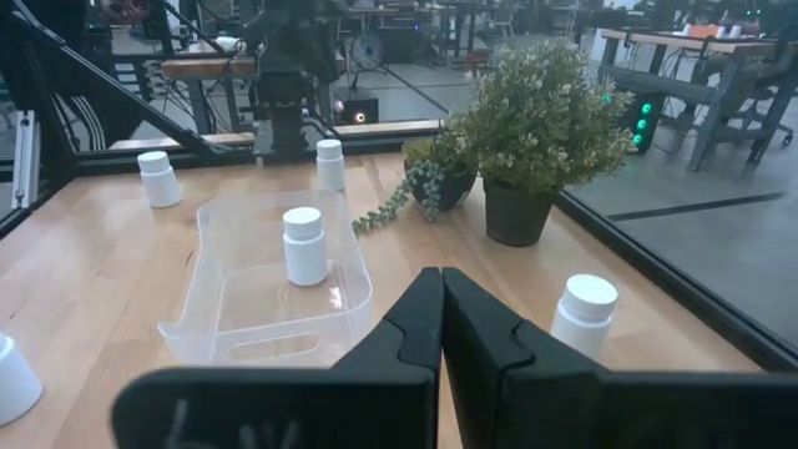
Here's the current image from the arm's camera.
depth reading for the white cap near x=589, y=299: 286 mm.
alignment offset from the gripper's centerline to the white cap near x=589, y=299: 127 mm right / 96 mm down.
